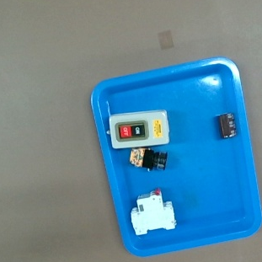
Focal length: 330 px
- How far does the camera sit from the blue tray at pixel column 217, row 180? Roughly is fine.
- 62 cm
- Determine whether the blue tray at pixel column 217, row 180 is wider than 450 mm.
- no
